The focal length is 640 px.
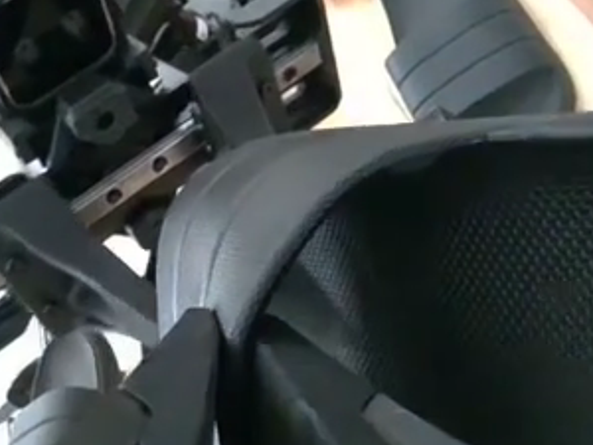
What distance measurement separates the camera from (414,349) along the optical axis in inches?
5.68

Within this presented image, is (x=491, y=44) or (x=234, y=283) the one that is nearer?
(x=234, y=283)

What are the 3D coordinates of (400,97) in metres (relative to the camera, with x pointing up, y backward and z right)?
(0.099, -0.532, 0.079)

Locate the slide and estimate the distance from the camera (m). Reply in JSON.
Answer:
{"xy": [532, 266], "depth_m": 0.136}

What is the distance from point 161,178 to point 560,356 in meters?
0.113

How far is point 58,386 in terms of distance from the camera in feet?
1.417

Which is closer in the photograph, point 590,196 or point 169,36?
point 590,196

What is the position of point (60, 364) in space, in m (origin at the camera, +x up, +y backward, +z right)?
(-0.105, -0.448, -0.173)

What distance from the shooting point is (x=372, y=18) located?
0.577 m

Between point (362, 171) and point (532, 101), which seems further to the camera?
point (532, 101)

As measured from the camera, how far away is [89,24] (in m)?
0.173

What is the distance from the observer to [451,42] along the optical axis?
0.466 m

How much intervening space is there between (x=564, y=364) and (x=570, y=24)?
0.383m

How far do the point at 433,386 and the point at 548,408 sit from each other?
22mm

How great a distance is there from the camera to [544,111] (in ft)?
1.437

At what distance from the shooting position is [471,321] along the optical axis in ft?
0.466

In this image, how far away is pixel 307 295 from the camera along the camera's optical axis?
0.461 ft

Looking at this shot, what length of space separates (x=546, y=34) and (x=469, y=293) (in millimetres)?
386
